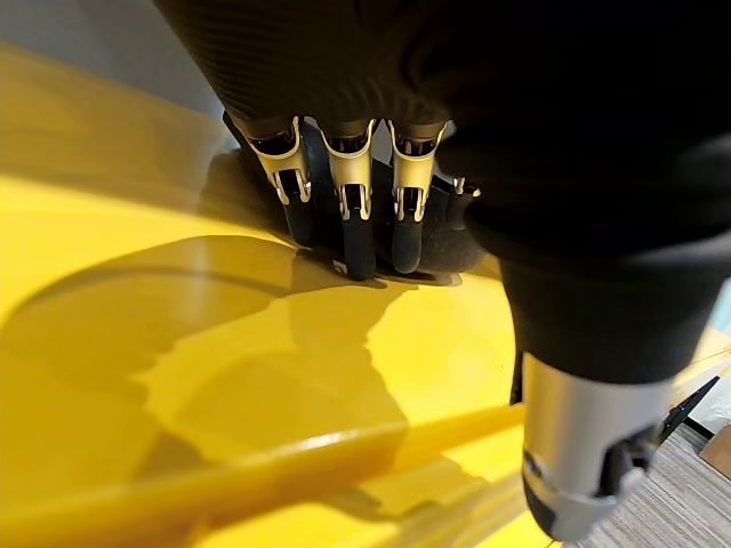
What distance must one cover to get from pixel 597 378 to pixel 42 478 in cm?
10.6

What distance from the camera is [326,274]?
0.167 meters

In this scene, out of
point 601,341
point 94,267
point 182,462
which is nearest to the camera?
point 601,341

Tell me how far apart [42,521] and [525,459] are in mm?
98

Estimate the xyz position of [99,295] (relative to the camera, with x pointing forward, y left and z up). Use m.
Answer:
(0.104, 0.079, 0.000)

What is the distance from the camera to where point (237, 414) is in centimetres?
9.7

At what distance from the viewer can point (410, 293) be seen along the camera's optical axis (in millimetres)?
189

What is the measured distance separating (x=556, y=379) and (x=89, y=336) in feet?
0.366

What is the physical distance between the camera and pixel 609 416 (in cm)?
6.4

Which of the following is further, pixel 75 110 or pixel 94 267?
pixel 75 110

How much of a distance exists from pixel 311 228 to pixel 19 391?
4.33 inches

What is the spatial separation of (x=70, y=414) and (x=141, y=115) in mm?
167

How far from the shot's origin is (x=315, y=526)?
9.0 centimetres

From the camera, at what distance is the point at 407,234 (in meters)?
0.158

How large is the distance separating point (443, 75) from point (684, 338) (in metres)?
0.055

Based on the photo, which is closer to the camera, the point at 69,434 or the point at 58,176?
the point at 69,434

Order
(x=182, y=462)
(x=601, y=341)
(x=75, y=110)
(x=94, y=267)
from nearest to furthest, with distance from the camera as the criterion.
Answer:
(x=601, y=341)
(x=182, y=462)
(x=94, y=267)
(x=75, y=110)

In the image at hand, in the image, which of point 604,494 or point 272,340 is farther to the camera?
point 272,340

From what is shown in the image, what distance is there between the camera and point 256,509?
8.6 centimetres

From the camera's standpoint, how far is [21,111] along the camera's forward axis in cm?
14.2

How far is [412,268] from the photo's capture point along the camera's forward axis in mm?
171

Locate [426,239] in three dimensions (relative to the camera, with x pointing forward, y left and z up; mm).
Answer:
(178, -26, 28)

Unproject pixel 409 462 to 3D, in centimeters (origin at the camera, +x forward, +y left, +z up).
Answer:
(11.7, -1.2, -5.5)
